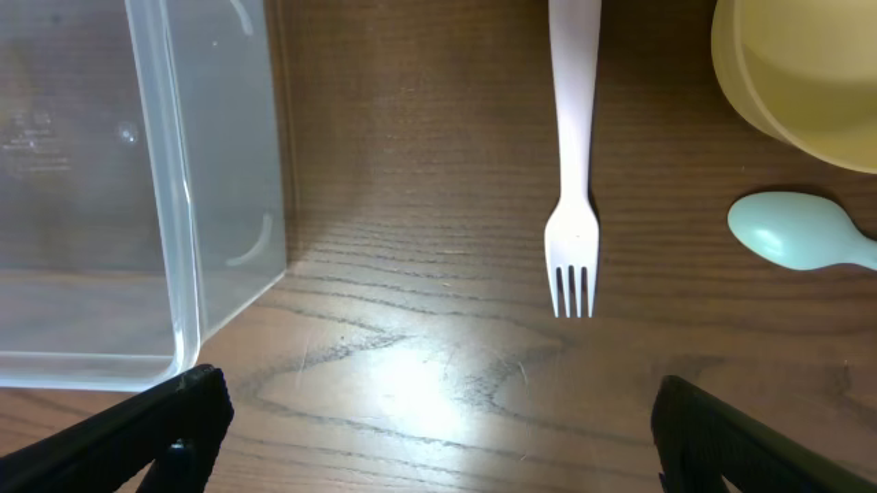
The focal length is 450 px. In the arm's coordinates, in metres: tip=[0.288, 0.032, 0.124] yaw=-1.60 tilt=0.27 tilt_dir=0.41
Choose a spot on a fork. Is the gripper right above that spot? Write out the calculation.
Fork: at (570, 228)
Going straight down, the gripper lands at: (466, 263)
Gap right in the image ≈ 0.050 m
Gap up in the image ≈ 0.020 m
Image right, in the arm's axes = (cos(yaw), sin(yaw)) = (cos(-1.60), sin(-1.60)) = (-0.029, -1.000)
Image up, in the arm's axes = (-sin(yaw), cos(yaw)) = (1.000, -0.029)
Move = gap right * image right + gap up * image up = 0.050 * (-0.029, -1.000) + 0.020 * (1.000, -0.029) = (0.019, -0.051) m
New position = tip + move = (0.288, 0.032) + (0.019, -0.051) = (0.307, -0.019) m
Distance to move = sqrt(0.019^2 + (-0.051)^2) = 0.054 m
Lined up (within 0.02 m)? 0.054 >= 0.02, so no
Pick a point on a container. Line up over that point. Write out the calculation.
Container: at (144, 251)
Going straight down, the gripper lands at: (466, 263)
Gap right in the image ≈ -0.185 m
Gap up in the image ≈ 0.001 m
Image right, in the arm's axes = (cos(yaw), sin(yaw)) = (cos(-1.60), sin(-1.60)) = (-0.029, -1.000)
Image up, in the arm's axes = (-sin(yaw), cos(yaw)) = (1.000, -0.029)
Move = gap right * image right + gap up * image up = -0.185 * (-0.029, -1.000) + 0.001 * (1.000, -0.029) = (0.006, 0.185) m
New position = tip + move = (0.288, 0.032) + (0.006, 0.185) = (0.294, 0.217) m
Distance to move = sqrt(0.006^2 + 0.185^2) = 0.185 m
Lined up already (within 0.02 m)? 0.185 >= 0.02, so no
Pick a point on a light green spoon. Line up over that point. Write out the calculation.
Light green spoon: at (792, 226)
Going straight down, the gripper lands at: (466, 263)
Gap right in the image ≈ 0.146 m
Gap up in the image ≈ 0.024 m
Image right, in the arm's axes = (cos(yaw), sin(yaw)) = (cos(-1.60), sin(-1.60)) = (-0.029, -1.000)
Image up, in the arm's axes = (-sin(yaw), cos(yaw)) = (1.000, -0.029)
Move = gap right * image right + gap up * image up = 0.146 * (-0.029, -1.000) + 0.024 * (1.000, -0.029) = (0.020, -0.147) m
New position = tip + move = (0.288, 0.032) + (0.020, -0.147) = (0.308, -0.115) m
Distance to move = sqrt(0.020^2 + (-0.147)^2) = 0.148 m
Lined up already (within 0.02 m)? 0.148 >= 0.02, so no
